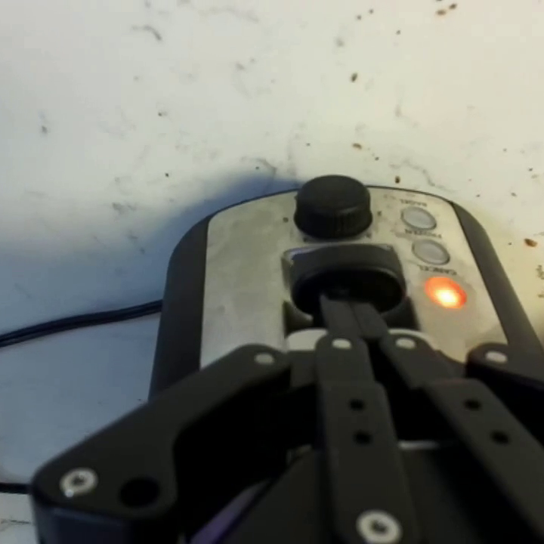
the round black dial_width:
26mm.
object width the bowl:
No bowl visible.
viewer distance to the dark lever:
185mm.
